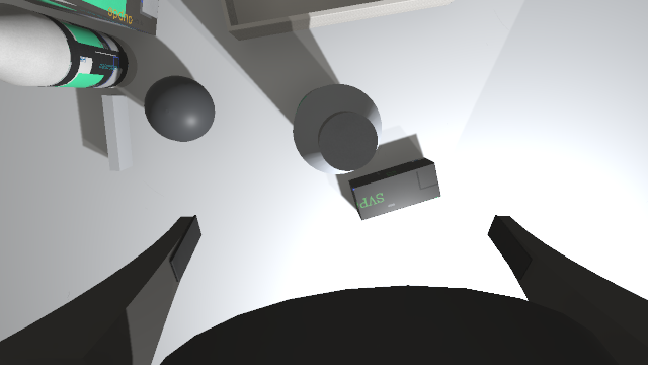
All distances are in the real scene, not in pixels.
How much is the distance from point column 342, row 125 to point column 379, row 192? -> About 0.165 m.
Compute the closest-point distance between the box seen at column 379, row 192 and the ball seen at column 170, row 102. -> About 0.145 m.
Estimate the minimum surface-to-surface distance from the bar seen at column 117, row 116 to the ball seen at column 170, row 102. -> About 0.032 m.
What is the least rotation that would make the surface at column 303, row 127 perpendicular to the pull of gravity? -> About 63°.
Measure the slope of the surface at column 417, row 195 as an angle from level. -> About 0°.
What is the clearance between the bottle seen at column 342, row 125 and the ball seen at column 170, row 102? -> About 0.073 m.
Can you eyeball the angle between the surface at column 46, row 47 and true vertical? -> About 19°.
